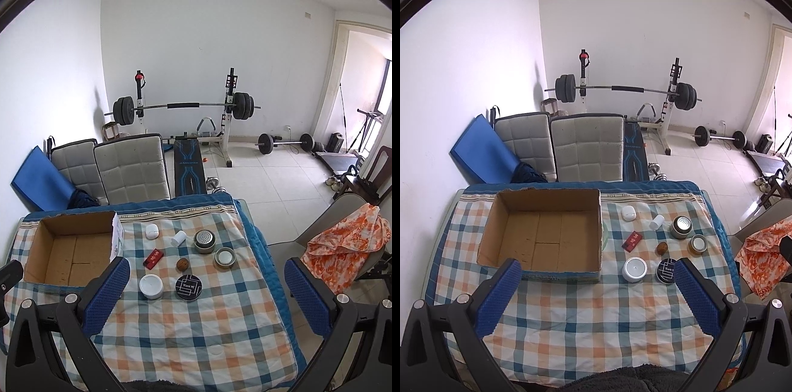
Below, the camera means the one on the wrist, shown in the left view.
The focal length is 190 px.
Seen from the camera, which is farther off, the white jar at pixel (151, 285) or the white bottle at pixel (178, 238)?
white bottle

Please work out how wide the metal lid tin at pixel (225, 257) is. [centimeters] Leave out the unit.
6.7

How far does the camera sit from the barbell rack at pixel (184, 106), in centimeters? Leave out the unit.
173.1

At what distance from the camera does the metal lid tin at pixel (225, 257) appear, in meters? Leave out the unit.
0.559

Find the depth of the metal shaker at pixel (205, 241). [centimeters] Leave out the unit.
55.7

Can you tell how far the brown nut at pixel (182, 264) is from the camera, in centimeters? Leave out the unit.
53.4

